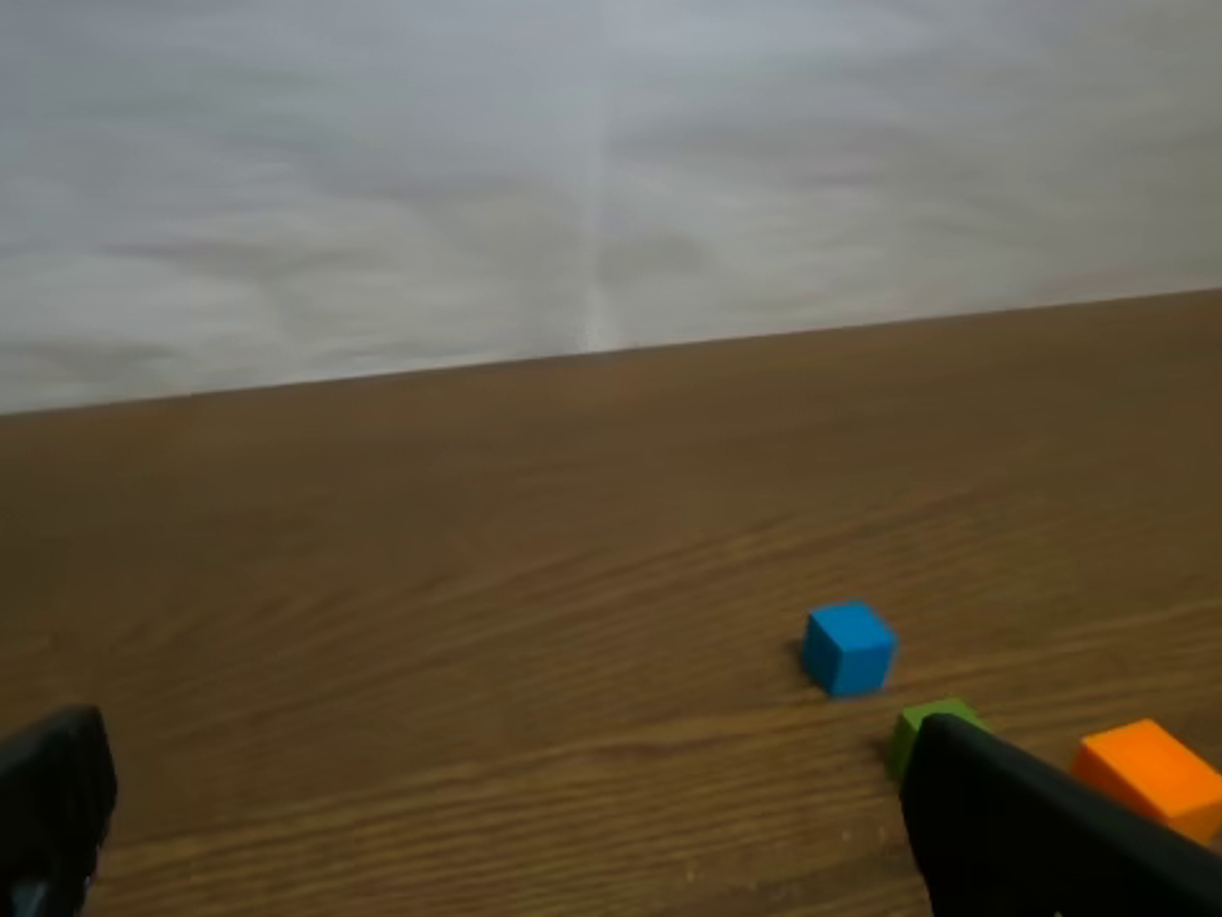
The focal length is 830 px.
1. If the small orange cube near (1136,765) and the blue cube near (849,653) swapped places, would the small orange cube near (1136,765) look bigger to the camera afterward?
no
2. Which way should the camera turn, right or left, for the small orange cube near (1136,765) to still be visible after whatever is at the centre of the current view has left the frame?
right
3. To centre the blue cube near (849,653) in the photo, should the camera be panned left or right?
right
4. Would it be a mistake to say the blue cube near (849,653) is farther from the camera than the small orange cube near (1136,765)?
no
